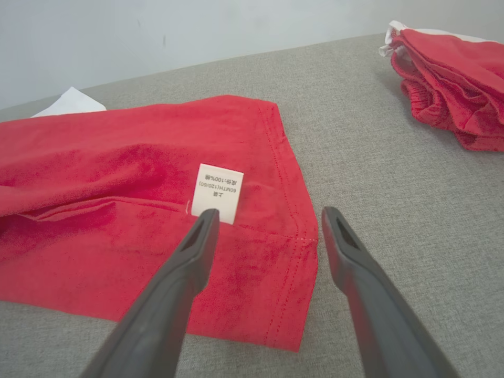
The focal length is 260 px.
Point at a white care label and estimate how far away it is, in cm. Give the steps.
Location: (219, 180)
Edge pixels: (195, 189), (238, 198)
Size in the image = sqrt((238 - 195)^2 + (198 - 189)^2) = 44 px
Physical size: about 2.6 cm
Distance from the camera = focal length * physical size / size in the image = 260 * 2.6 / 44 = 15.4 cm
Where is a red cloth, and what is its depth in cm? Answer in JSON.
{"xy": [72, 182], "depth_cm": 17.1}
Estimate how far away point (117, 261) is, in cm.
15.9
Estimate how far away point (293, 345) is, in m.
0.142
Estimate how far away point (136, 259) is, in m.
0.157
